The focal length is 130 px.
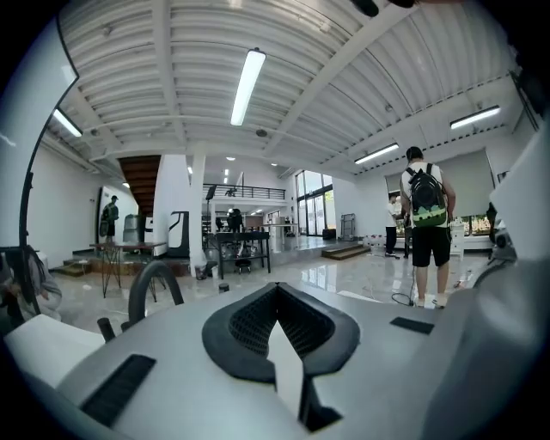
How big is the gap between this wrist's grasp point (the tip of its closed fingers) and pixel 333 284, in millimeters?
2258

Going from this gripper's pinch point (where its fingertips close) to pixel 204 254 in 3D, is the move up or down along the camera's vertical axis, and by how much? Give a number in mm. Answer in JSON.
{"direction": "down", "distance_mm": 712}

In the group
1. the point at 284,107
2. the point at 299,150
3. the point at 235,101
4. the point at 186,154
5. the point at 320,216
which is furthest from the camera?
the point at 320,216

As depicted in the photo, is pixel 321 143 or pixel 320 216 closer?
pixel 321 143

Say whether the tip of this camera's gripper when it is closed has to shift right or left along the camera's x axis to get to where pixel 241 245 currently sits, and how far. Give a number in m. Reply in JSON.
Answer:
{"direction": "left", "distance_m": 0.740}

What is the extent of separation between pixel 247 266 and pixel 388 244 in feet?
12.80

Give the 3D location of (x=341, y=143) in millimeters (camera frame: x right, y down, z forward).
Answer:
(1644, -1899, 2779)

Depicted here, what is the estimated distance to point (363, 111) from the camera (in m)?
1.66

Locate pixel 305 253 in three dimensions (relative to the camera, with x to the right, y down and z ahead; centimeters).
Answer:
(83.7, 97.3, 355.0)

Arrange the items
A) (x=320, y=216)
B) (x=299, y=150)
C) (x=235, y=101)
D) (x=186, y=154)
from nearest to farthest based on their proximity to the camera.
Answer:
(x=235, y=101) → (x=186, y=154) → (x=299, y=150) → (x=320, y=216)

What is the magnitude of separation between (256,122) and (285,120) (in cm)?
56.1

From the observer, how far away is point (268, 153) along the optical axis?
2999 millimetres

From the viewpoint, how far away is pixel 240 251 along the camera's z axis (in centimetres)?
258.7

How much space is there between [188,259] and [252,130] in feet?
9.91

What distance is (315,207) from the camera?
5.85 metres

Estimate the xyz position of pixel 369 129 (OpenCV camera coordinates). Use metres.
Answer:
(2.030, -1.953, 2.099)

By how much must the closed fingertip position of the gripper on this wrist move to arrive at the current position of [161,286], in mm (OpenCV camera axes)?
(-1902, 1065, 1493)

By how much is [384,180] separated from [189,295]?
240.98 inches

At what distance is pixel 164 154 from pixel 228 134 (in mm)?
1574

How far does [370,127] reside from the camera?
80.18 inches

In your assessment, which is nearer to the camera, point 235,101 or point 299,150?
point 235,101

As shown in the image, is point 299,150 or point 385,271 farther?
point 299,150

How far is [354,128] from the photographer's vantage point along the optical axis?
2.17 meters

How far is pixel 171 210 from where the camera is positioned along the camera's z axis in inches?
108.63

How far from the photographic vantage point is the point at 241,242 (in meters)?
2.65

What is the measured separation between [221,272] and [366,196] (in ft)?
17.65

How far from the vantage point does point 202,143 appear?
8.077 ft
